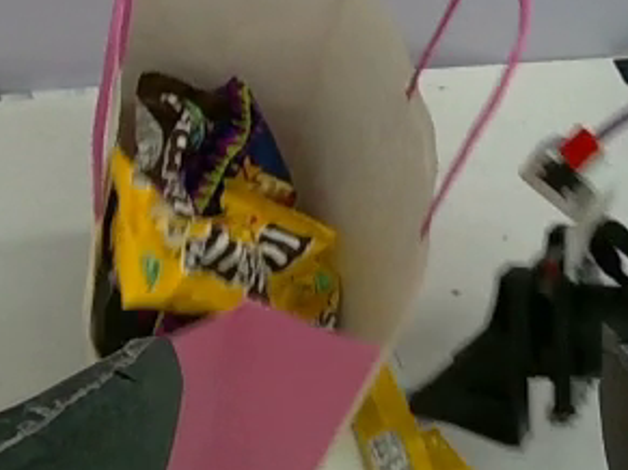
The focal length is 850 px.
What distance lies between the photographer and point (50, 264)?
0.591 metres

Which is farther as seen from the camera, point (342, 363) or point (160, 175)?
point (160, 175)

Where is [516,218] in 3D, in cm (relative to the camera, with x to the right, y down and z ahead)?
(17.2, -1.4, 70.3)

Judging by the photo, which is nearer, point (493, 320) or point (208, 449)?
point (208, 449)

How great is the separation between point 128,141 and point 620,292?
0.269 meters

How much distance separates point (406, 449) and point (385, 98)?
258 mm

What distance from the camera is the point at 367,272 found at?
40.9 cm

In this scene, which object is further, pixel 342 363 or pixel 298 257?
pixel 298 257

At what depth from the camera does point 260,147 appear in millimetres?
460

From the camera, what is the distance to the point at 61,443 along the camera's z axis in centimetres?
10.8

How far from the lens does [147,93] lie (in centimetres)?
42.3

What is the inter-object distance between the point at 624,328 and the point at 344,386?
7.16 inches

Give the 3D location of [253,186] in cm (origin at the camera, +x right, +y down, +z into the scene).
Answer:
(-3.0, -2.5, 45.3)

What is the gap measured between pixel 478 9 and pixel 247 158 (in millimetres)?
354

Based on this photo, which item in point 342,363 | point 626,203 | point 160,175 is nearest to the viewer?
point 342,363

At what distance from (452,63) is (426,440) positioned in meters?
0.374

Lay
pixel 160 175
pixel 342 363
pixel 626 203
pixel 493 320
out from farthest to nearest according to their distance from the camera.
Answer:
pixel 626 203 → pixel 493 320 → pixel 160 175 → pixel 342 363

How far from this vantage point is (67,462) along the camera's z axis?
11.0cm

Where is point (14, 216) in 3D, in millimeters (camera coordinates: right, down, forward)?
(-202, -12, 604)

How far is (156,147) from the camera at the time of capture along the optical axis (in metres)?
0.425

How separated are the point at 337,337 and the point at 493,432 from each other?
0.665ft

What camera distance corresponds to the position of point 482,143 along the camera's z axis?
0.739 m

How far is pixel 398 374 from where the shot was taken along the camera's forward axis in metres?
0.606
